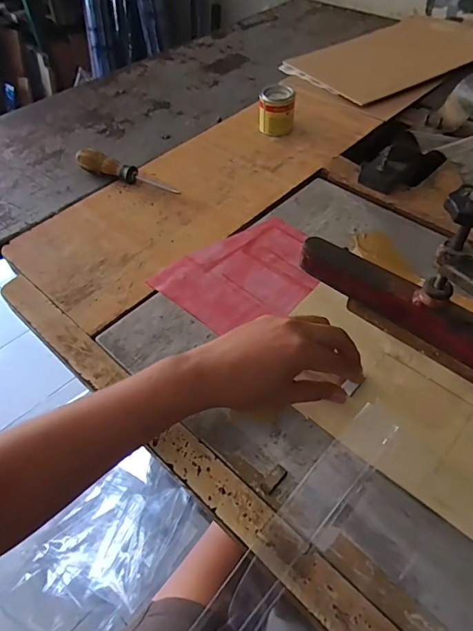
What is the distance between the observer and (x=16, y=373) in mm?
1699

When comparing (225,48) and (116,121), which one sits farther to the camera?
(225,48)

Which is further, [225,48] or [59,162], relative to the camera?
[225,48]

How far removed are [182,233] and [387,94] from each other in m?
0.49

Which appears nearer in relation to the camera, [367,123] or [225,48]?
[367,123]

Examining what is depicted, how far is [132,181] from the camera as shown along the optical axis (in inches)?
25.64

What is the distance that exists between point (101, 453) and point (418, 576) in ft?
0.86

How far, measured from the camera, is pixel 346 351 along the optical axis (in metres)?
0.39

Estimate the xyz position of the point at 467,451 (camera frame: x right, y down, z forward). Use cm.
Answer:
(19.9, 11.6, 37.4)

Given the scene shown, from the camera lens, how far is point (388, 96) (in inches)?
30.52

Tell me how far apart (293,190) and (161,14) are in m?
1.73

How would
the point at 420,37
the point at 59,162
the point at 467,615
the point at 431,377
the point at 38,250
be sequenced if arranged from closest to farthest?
the point at 467,615
the point at 431,377
the point at 38,250
the point at 59,162
the point at 420,37

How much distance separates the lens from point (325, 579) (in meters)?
0.33

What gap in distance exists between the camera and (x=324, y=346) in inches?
14.91

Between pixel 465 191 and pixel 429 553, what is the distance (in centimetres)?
26.4

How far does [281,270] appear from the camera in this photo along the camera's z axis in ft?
1.72

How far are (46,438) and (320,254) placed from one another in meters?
0.29

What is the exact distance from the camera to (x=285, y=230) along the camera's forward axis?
57.3 cm

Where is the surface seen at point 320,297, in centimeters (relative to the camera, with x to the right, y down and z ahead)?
(9.4, -2.0, 48.6)

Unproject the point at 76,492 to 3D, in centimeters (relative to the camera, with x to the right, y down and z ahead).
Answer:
(-13.7, 15.1, 37.0)

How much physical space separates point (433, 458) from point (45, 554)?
1.07 metres

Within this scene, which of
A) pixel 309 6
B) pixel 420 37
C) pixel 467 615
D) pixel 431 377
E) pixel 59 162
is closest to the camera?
pixel 467 615

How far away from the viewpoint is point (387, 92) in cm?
78.3
